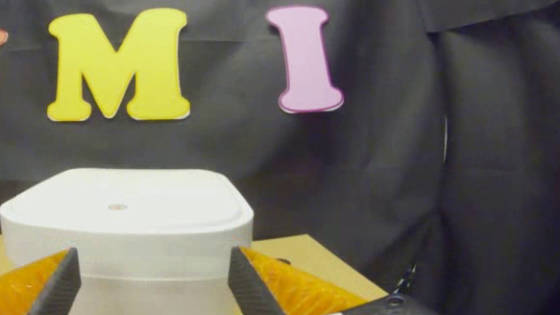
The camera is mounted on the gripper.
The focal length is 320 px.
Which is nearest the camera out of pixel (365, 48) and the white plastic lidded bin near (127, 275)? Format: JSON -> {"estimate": "white plastic lidded bin near (127, 275)"}
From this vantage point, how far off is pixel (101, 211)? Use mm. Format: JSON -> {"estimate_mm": 196}
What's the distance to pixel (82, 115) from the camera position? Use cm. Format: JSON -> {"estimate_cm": 59.0}
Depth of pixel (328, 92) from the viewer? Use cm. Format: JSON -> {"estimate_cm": 74.2}
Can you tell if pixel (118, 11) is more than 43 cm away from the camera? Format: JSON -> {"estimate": true}
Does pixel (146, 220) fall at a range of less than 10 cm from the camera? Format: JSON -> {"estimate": false}
